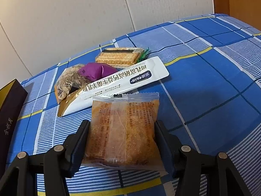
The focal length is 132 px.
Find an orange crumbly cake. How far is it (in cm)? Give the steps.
Position in the image: (122, 131)
Edge pixels: (90, 131), (154, 129)
Apparent span = √((154 - 90)² + (131 - 129)²) = 64 px
True span ≈ 5.4 cm
Depth = focal length × true span / apparent span = 132 × 5.4 / 64 = 11.1 cm
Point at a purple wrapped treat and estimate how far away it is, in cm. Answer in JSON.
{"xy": [97, 70], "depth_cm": 18.9}
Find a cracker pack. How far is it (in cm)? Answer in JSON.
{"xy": [118, 58], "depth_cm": 23.1}
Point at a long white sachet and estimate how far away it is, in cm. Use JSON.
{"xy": [118, 83], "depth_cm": 17.9}
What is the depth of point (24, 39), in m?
0.31
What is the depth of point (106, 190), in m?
0.10
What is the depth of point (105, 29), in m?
0.36
